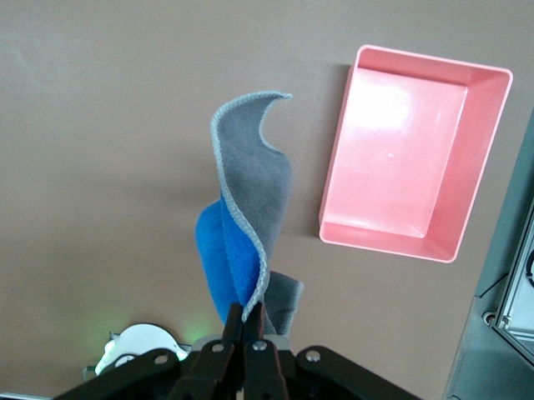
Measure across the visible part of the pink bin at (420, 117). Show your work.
Actual size ≈ 32.5 cm
Edges: (393, 252), (434, 57)
Apparent size = √((434 − 393)² + (252 − 57)²) = 199 px
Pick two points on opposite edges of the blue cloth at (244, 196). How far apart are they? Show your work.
Actual size ≈ 10.8 cm
Edges: (238, 97), (252, 308)
Apparent size = √((252 − 238)² + (308 − 97)²) = 211 px
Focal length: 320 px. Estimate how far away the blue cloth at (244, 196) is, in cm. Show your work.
Distance = focal length × actual size / apparent size = 320 × 10.8 / 211 = 16.4 cm
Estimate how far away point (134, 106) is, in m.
0.616
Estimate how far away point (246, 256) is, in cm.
15.2
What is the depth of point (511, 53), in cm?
57.5
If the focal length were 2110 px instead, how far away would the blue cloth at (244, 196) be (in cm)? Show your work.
Distance = focal length × actual size / apparent size = 2110 × 10.8 / 211 = 108.0 cm
